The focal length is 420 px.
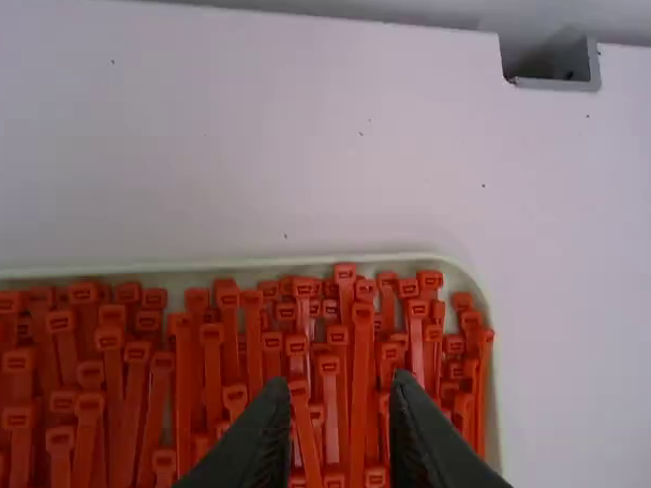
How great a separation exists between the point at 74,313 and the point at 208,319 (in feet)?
0.16

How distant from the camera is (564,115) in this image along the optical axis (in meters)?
0.23

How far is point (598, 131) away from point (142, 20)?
251 millimetres

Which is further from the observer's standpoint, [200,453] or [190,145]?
[190,145]

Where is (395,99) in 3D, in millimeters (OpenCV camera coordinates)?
(36, -74, 212)

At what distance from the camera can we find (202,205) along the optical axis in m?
0.18

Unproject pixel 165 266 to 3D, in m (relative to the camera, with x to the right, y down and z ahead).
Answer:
(-0.063, 0.009, 0.166)

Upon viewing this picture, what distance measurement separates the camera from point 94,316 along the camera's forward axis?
16.2cm

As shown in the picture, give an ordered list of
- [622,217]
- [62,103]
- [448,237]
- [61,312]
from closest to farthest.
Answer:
[61,312], [62,103], [448,237], [622,217]

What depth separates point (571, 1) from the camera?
0.23m

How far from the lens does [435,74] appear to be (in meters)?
0.22

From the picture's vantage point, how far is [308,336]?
17.7 centimetres

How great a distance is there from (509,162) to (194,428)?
0.20 meters

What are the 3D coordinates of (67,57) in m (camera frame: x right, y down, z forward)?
(-0.109, -0.079, 0.179)

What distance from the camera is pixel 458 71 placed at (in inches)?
8.76

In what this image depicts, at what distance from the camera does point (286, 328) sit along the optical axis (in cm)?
18.1

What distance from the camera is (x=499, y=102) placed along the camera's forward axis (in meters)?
0.23

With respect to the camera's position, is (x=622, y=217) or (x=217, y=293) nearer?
(x=217, y=293)

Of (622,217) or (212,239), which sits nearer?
(212,239)

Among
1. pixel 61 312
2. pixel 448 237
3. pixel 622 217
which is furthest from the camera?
pixel 622 217

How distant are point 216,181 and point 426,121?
0.11 metres

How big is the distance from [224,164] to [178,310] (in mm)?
67

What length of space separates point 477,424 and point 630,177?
0.17 meters
